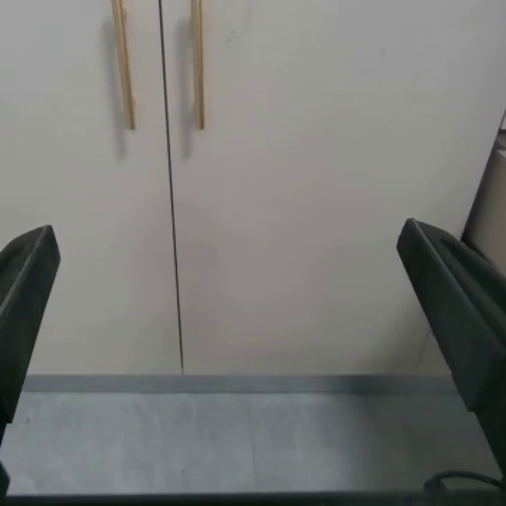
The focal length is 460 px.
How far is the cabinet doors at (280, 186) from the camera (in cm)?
58.9
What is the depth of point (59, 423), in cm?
83.9
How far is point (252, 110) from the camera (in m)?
0.53
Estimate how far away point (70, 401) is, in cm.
87.6
